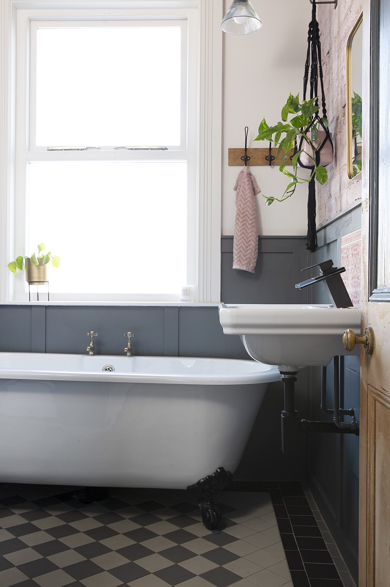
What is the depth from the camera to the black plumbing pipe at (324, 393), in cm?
155.1
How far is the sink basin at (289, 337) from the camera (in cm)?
116.2
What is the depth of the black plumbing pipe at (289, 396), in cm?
150.3
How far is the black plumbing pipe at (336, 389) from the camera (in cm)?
137.7
